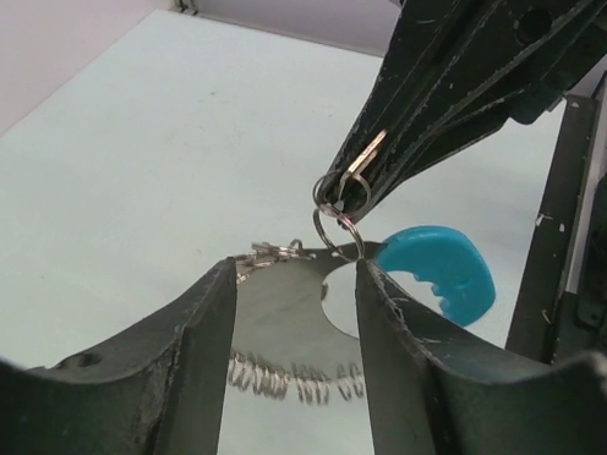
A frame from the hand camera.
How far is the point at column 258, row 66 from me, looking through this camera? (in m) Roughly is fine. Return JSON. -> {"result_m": 0.73}
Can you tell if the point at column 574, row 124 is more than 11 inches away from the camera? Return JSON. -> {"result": true}
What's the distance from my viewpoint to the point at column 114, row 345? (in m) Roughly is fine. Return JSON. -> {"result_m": 0.08}
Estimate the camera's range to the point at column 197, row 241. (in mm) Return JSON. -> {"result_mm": 535}
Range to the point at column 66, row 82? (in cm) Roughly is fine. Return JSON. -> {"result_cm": 74}
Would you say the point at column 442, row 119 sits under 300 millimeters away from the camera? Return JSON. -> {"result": true}
